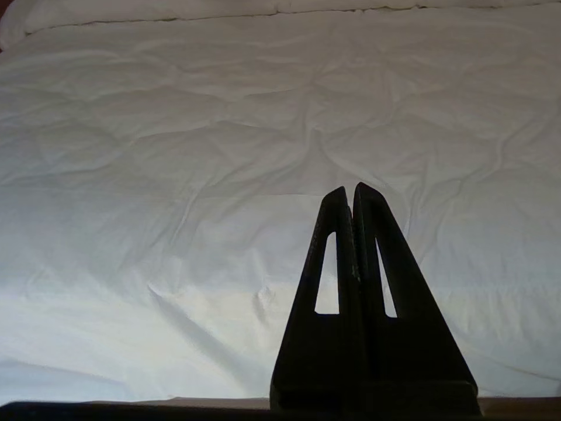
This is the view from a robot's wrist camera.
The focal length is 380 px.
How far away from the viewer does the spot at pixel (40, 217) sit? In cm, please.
53.5 cm
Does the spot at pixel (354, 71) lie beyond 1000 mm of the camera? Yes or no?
no
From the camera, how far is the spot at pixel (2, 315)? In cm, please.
50.2 cm
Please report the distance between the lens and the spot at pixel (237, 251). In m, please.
0.466 m
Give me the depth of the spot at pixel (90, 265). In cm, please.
48.9 cm
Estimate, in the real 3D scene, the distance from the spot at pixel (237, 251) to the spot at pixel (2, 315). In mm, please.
308 mm
